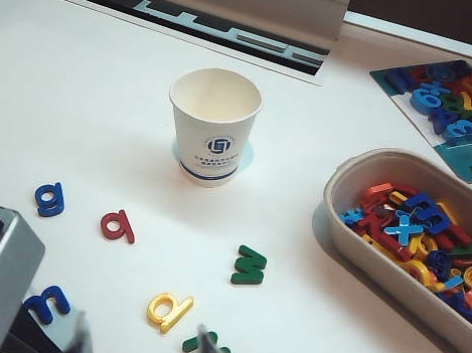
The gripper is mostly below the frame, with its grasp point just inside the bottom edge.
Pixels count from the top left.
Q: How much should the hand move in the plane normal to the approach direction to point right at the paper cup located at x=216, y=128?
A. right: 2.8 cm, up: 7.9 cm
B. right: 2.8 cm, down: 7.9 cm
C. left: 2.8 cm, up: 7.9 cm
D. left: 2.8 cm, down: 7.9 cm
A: B
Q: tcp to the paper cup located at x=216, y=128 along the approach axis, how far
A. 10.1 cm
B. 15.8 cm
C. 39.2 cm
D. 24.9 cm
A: D
